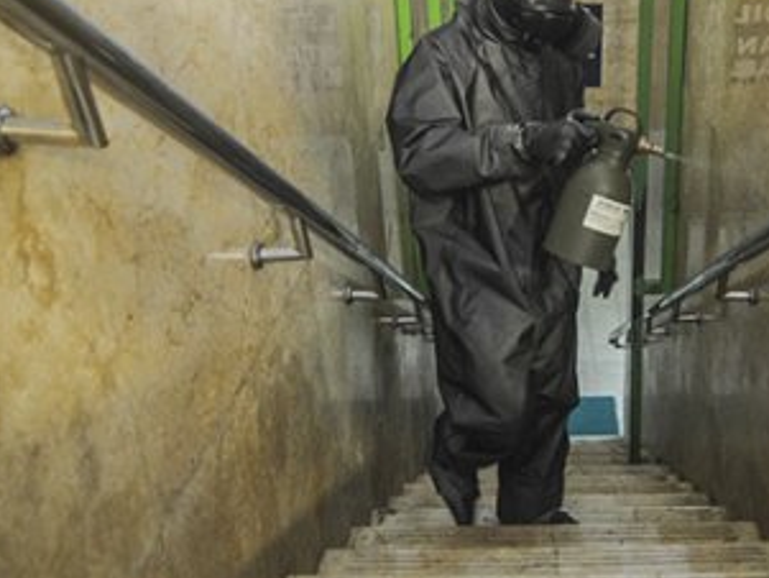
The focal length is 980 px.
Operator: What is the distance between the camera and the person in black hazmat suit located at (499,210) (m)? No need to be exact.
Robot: 2.5 m
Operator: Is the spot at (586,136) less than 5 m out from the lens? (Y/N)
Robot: Y
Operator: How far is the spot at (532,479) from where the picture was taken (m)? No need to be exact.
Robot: 2.7 m
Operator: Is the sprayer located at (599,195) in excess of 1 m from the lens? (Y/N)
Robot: Y
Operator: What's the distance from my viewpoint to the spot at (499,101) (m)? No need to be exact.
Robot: 2.5 m
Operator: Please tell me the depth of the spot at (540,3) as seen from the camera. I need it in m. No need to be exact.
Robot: 2.4 m
